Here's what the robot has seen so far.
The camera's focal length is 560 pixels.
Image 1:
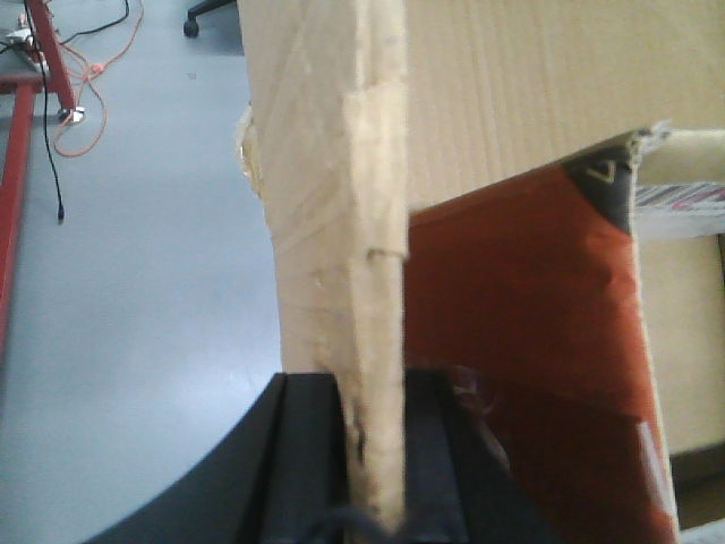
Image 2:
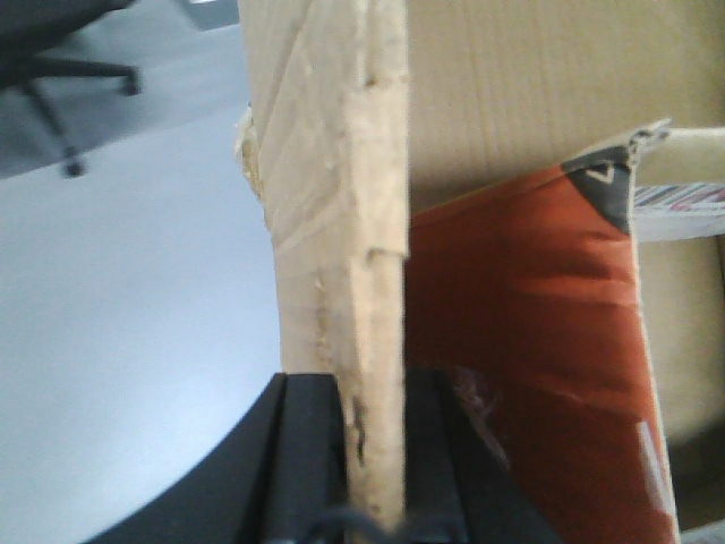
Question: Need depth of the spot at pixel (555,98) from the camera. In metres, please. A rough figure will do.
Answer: around 0.30 m

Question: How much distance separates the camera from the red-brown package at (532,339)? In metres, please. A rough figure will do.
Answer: around 0.16 m

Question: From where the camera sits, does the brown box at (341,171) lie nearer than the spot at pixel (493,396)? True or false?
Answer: true

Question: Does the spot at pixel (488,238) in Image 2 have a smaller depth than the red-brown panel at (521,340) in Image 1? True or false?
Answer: false

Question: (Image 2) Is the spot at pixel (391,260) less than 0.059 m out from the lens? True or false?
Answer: false

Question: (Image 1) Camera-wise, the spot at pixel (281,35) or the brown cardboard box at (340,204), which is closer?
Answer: the brown cardboard box at (340,204)

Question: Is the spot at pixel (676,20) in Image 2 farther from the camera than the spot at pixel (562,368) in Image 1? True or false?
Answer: true

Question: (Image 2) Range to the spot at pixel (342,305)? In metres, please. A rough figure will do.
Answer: around 0.10 m

